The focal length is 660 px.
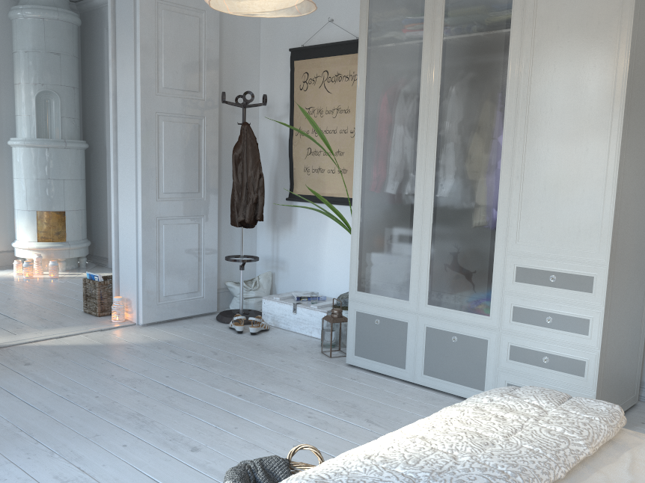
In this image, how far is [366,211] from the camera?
631cm

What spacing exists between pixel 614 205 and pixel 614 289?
391 mm

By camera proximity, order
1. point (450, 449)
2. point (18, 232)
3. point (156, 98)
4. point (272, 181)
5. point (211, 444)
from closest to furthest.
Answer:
point (450, 449), point (211, 444), point (156, 98), point (272, 181), point (18, 232)

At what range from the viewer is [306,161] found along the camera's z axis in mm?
4986

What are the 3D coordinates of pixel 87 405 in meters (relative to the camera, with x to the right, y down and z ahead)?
(-1.12, 0.78, 3.10)

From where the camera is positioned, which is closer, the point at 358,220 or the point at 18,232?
the point at 358,220

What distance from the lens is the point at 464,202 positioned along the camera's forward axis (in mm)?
5822

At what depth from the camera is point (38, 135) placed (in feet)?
21.8

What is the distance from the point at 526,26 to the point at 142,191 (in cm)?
268

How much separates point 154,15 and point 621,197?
3170 mm

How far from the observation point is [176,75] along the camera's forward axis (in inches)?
183

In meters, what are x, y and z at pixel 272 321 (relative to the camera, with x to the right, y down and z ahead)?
(-0.36, 0.58, 4.77)

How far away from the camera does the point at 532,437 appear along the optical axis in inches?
54.8

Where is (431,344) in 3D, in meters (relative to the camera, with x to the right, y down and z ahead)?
(0.57, 0.54, 3.48)

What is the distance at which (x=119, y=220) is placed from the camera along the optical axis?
478 centimetres

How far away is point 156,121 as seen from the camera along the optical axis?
15.0ft

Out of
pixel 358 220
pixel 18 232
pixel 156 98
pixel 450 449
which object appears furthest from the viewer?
pixel 18 232

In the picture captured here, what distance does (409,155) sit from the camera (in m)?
6.34

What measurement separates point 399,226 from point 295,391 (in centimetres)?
326

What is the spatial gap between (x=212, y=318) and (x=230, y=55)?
6.54ft

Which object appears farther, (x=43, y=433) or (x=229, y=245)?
(x=229, y=245)

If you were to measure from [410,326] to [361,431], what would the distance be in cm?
81

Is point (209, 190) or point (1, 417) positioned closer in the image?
point (1, 417)
